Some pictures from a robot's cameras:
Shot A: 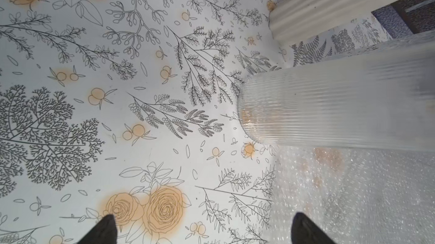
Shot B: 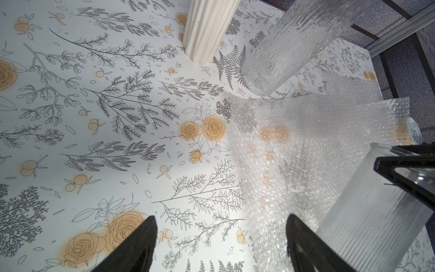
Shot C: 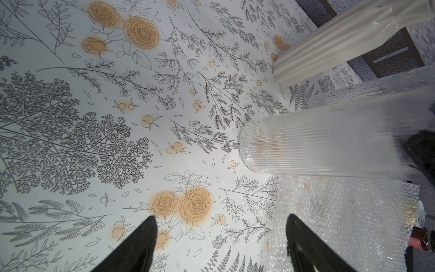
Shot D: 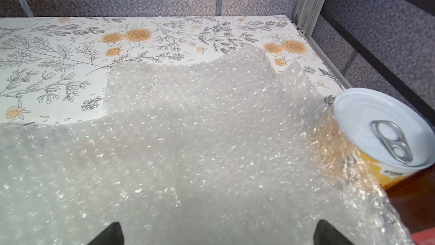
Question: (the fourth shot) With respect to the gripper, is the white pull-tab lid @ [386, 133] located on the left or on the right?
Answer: right

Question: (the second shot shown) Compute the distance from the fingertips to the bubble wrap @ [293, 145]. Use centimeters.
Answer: 26.7 centimetres

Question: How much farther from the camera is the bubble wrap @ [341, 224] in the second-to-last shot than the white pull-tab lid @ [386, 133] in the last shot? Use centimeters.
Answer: 20.6 centimetres

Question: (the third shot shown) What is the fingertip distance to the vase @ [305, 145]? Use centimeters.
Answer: 12.6 centimetres

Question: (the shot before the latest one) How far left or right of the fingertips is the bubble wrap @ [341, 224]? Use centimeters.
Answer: right: 28.4 centimetres

